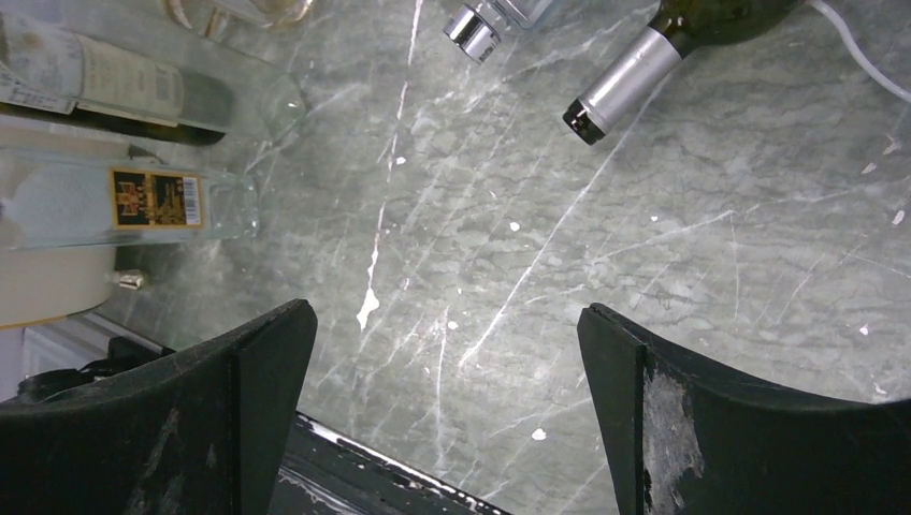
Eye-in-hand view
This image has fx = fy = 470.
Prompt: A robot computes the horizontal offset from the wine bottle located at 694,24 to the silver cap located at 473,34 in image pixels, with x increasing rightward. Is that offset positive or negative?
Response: Negative

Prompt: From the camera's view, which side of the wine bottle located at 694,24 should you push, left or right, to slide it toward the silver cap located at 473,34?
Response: Right

